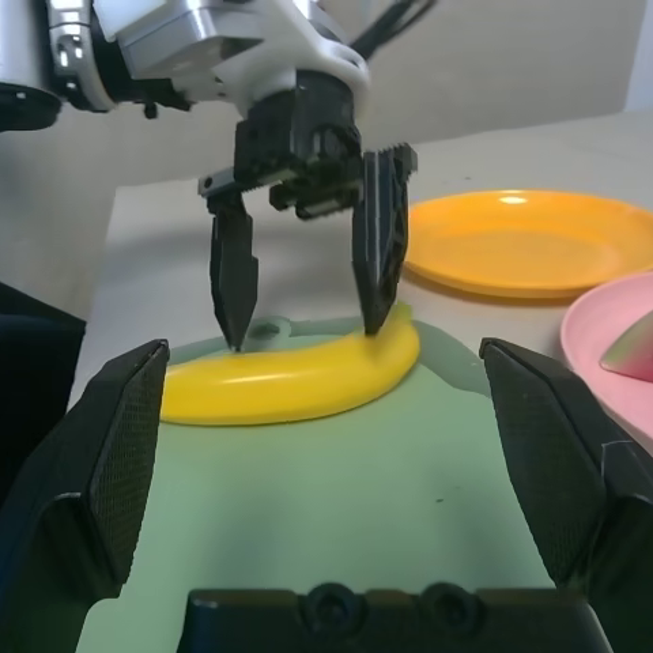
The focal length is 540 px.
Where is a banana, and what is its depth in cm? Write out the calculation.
Pixel: (325, 380)
Endpoints: (282, 351), (301, 420)
Apparent size = √((301 - 282)² + (420 - 351)²) = 72 px
Actual size ≈ 3.5 cm
Distance = focal length × actual size / apparent size = 540 × 3.5 / 72 = 26.2 cm
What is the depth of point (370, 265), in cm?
24.0
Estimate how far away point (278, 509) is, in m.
0.21
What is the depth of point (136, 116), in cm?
88.3
